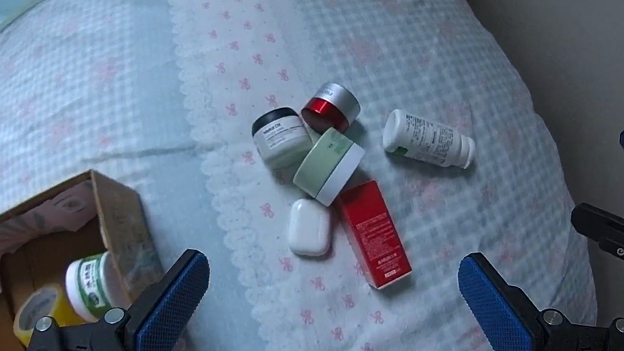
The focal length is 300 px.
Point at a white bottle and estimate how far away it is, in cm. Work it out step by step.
Location: (411, 136)
Opposite edges: (422, 161), (435, 122)
Span in pixels = sqrt((435 - 422)^2 + (161 - 122)^2) = 41 px
True span ≈ 4.4 cm
Distance from the camera = focal length * true span / span in pixels = 300 * 4.4 / 41 = 32.2 cm
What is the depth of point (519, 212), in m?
0.344
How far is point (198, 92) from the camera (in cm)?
31.1
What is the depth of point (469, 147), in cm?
31.3
